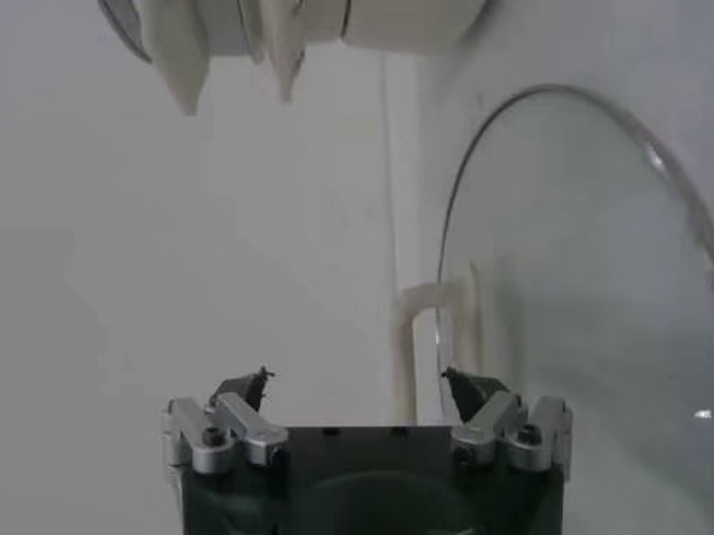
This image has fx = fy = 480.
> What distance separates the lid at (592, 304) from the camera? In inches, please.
8.3
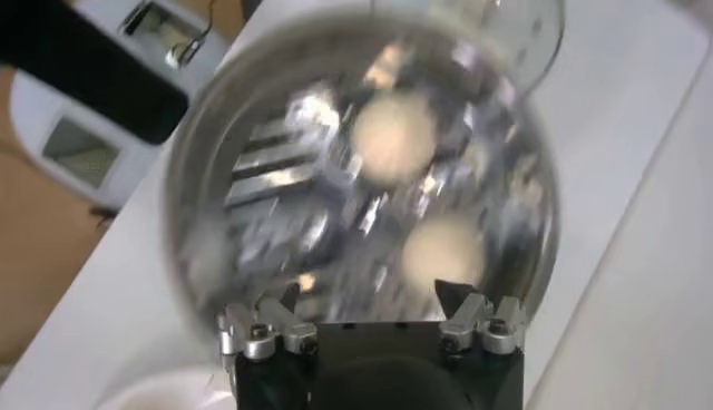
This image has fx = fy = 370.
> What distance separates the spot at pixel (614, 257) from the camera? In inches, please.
21.0
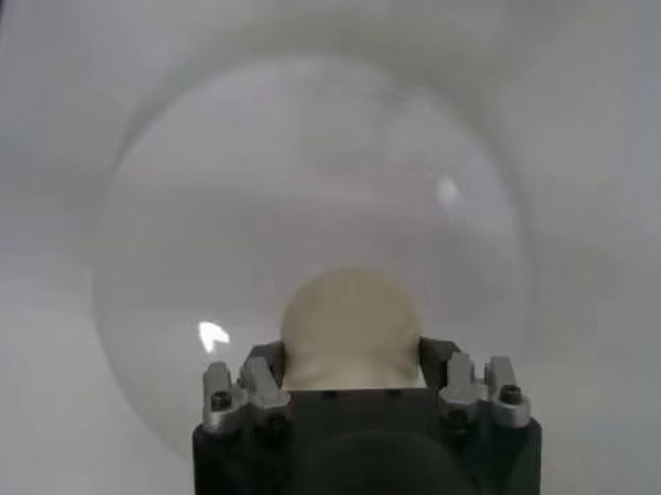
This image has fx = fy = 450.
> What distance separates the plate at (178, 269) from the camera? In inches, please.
13.1
